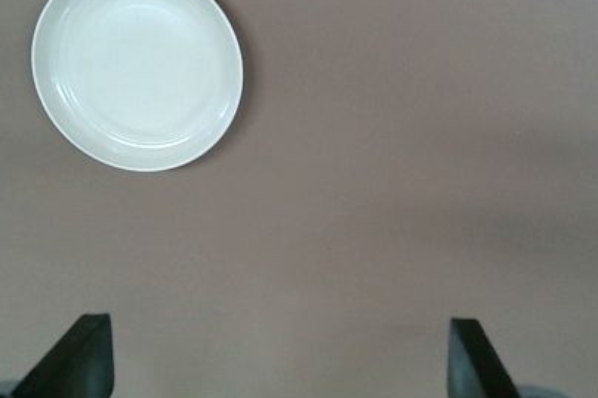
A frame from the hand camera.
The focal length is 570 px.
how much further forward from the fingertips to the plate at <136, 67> It's 40.0 centimeters.
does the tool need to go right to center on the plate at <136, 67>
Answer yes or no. no
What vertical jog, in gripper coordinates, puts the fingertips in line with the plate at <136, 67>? Shift 6.7 centimeters up.
